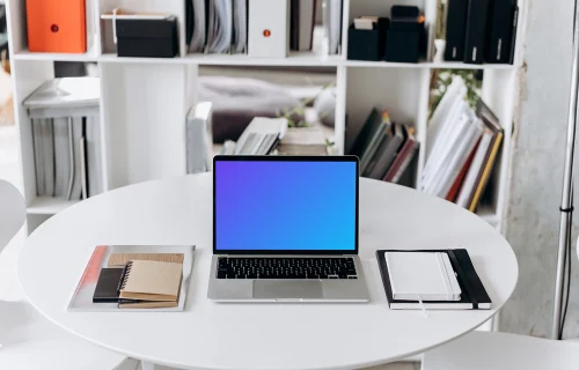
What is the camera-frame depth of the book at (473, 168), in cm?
294.9
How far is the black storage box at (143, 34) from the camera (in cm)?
282.8
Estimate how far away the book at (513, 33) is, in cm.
281.6
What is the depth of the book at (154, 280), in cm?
180.9
